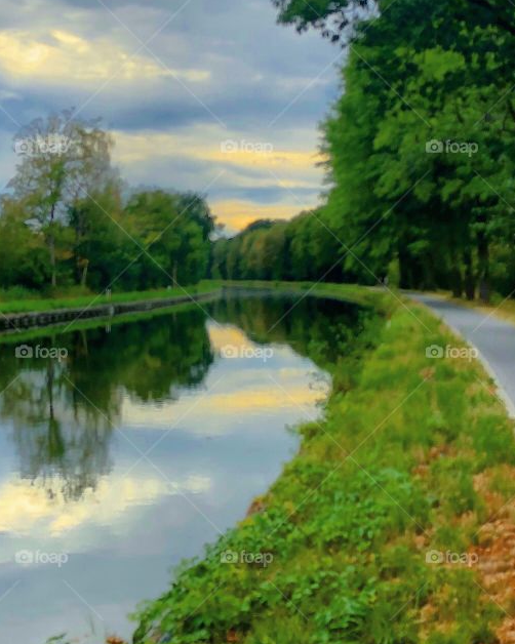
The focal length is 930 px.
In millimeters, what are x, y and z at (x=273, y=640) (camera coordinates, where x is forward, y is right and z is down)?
(6115, 97, 2014)

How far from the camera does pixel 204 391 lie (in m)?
21.7

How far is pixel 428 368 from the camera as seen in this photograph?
1623 cm

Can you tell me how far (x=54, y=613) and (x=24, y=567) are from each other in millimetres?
1253

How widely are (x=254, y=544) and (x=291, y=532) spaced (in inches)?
13.9

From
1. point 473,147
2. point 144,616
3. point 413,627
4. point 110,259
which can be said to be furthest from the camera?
point 110,259

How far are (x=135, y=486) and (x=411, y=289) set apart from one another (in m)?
50.9

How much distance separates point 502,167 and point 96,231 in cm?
3473

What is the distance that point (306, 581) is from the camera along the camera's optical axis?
7.06m

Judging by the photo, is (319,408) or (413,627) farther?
(319,408)

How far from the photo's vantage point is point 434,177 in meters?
40.4

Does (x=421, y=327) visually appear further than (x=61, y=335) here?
No

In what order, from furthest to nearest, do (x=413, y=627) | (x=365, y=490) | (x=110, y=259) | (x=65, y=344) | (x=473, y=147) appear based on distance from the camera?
(x=110, y=259)
(x=65, y=344)
(x=473, y=147)
(x=365, y=490)
(x=413, y=627)

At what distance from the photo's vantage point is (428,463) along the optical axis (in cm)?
1000

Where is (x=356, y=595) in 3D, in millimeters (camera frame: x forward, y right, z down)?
(6565, 671, 1856)

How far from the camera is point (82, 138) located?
52.3 metres

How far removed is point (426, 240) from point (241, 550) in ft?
130

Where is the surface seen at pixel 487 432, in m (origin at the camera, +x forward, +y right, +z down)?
(10.29, 2.48, 1.18)

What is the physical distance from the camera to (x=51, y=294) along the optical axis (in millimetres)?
53640

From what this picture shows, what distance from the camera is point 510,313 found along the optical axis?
3487cm

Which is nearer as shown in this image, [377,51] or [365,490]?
[365,490]

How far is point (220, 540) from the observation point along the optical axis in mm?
9187

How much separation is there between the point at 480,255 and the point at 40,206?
2305cm
